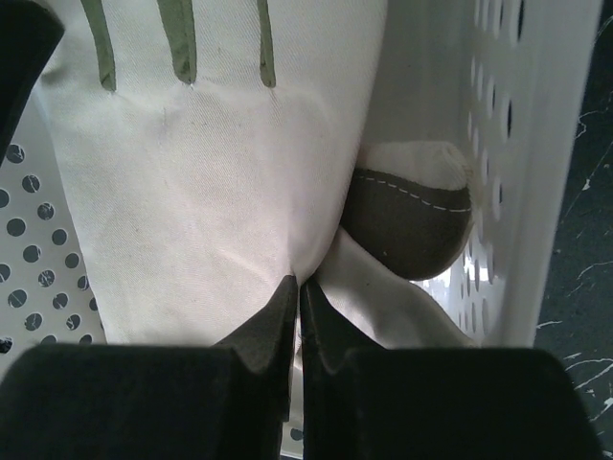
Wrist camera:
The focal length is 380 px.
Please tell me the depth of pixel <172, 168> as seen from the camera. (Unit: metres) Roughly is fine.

0.16

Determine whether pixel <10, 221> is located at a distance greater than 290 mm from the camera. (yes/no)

no

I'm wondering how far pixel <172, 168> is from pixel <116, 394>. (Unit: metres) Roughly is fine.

0.14

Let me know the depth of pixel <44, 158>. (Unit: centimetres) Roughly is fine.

18

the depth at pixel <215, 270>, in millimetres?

178

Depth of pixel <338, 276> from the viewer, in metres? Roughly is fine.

0.14

